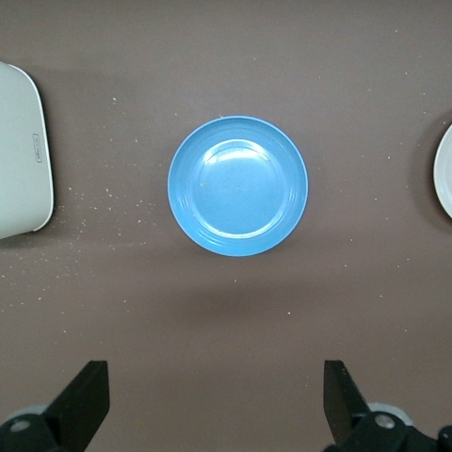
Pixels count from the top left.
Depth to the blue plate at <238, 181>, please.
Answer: The camera is 534 mm from the blue plate at <238, 181>.
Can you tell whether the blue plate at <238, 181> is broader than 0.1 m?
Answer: Yes.
